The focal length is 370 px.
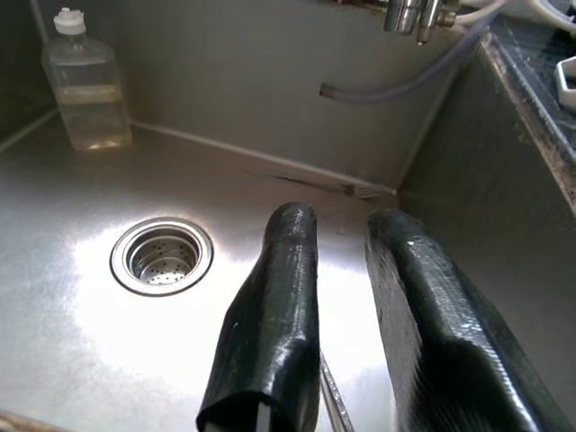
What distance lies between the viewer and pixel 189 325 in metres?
0.353

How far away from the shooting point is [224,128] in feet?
1.724

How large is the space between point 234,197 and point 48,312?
0.242m

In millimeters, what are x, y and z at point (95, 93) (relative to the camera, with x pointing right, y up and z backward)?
(-237, 148, -441)

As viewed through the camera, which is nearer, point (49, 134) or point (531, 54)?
point (531, 54)

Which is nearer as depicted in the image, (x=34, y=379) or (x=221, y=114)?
(x=34, y=379)

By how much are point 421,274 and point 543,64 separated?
12.81 inches

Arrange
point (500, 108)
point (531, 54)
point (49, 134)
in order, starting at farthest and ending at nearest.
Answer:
point (49, 134)
point (531, 54)
point (500, 108)

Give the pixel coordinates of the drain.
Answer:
[162, 254]

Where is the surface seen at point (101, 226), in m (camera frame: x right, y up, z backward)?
(-0.217, -0.015, -0.417)

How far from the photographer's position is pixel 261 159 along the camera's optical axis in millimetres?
543

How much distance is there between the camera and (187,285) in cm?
38.3

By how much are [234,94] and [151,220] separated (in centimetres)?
19.8

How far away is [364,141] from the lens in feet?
1.601

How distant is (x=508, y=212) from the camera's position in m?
0.224

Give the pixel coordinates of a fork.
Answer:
(355, 190)

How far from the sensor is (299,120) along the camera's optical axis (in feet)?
1.603

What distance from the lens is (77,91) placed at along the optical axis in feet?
1.428

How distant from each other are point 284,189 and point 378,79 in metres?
0.188

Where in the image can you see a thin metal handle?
(332, 405)
